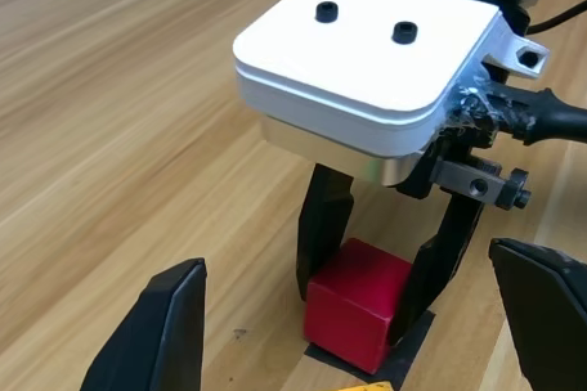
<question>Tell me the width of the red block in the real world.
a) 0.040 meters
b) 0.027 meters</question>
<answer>a</answer>
